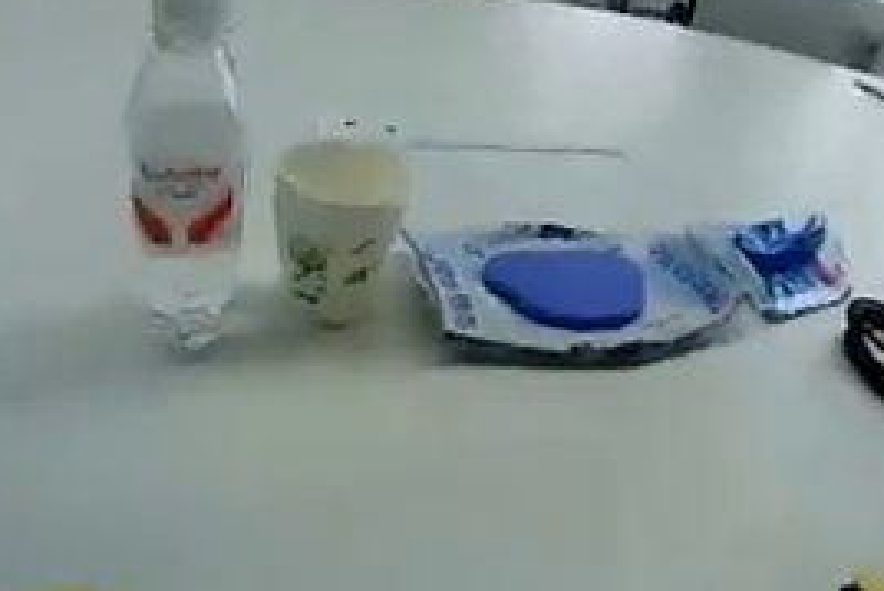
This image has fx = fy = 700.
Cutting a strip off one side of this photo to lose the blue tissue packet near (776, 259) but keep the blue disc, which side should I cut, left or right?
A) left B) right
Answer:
B
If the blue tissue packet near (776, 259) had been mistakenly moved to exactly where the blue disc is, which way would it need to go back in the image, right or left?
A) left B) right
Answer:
B
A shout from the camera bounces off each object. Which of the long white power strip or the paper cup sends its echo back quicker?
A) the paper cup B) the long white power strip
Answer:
A
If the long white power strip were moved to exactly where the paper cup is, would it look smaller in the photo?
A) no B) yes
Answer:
A
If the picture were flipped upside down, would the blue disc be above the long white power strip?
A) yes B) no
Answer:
A
